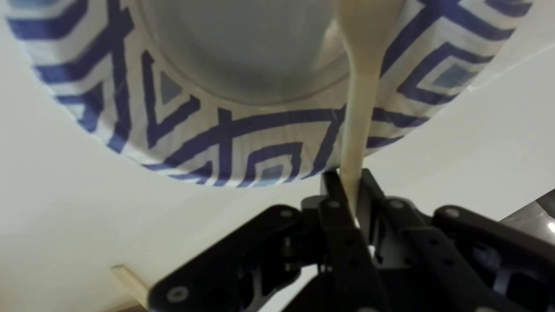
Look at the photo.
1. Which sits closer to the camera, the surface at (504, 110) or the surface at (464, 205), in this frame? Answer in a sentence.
Between the surface at (464, 205) and the surface at (504, 110), the nearer to the camera turns out to be the surface at (504, 110).
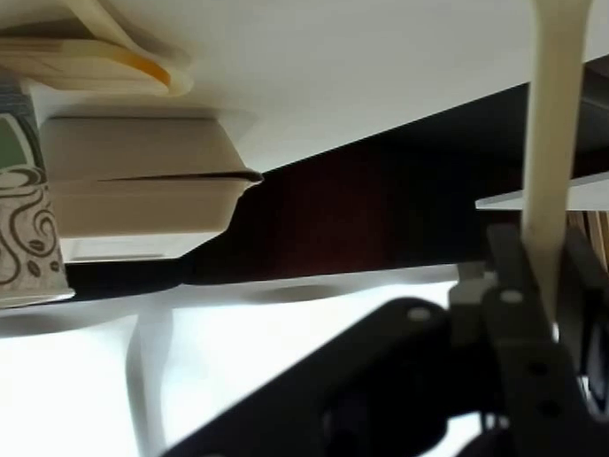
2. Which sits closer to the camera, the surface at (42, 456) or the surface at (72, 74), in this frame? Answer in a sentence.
Between the surface at (72, 74) and the surface at (42, 456), the nearer to the camera turns out to be the surface at (72, 74).
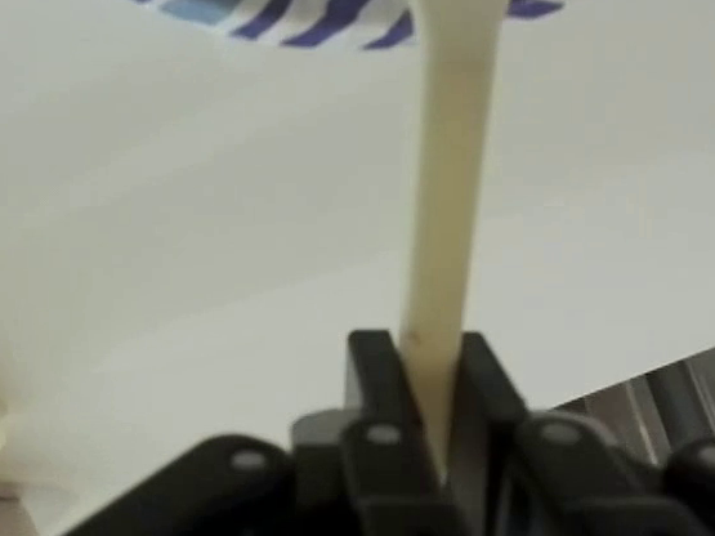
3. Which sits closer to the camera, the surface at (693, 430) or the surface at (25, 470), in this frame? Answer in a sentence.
Between the surface at (25, 470) and the surface at (693, 430), the nearer to the camera turns out to be the surface at (25, 470).
